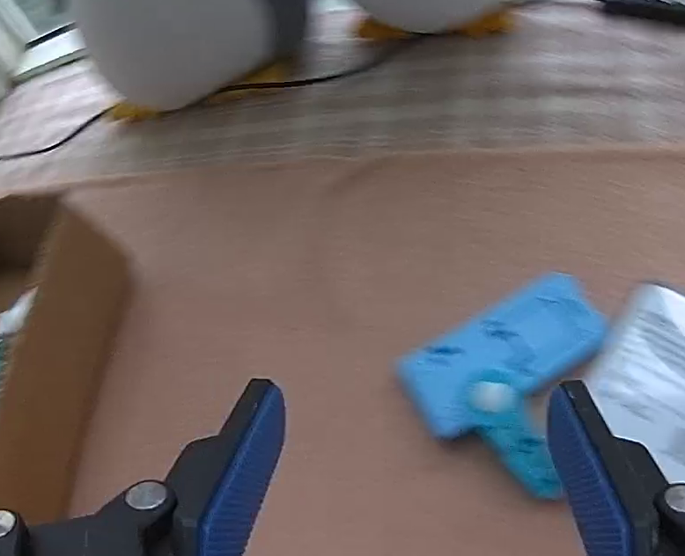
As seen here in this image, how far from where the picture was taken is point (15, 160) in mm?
447

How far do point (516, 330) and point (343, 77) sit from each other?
202 millimetres

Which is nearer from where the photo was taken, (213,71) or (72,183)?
(213,71)

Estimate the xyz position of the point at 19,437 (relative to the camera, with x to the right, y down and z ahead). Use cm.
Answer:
(-15.1, 7.4, 21.1)

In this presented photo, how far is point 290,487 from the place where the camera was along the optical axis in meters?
0.210

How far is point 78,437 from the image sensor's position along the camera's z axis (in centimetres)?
24.9

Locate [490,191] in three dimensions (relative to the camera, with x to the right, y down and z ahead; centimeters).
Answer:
(6.9, -4.0, 24.4)

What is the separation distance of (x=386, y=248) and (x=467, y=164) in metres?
0.059

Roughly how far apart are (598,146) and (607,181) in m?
0.022

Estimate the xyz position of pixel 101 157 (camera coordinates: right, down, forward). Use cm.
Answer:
(-18.8, -9.0, 38.3)

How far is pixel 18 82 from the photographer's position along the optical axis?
0.545 meters

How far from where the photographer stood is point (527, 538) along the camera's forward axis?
169 mm

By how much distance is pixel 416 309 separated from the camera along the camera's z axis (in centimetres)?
22.9

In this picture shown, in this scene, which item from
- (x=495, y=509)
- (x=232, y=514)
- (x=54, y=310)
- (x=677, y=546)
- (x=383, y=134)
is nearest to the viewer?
(x=677, y=546)

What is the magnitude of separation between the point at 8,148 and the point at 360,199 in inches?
16.58

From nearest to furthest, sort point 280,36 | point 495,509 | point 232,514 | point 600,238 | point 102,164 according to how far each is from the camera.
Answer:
point 232,514, point 495,509, point 600,238, point 280,36, point 102,164

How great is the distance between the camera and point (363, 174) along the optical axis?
27.5 centimetres

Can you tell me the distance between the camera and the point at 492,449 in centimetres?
19.0

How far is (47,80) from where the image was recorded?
1.682 feet

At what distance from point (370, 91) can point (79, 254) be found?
18.8cm

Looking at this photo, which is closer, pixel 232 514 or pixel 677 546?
pixel 677 546

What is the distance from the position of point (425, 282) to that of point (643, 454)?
0.515ft

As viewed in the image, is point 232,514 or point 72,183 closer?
point 232,514
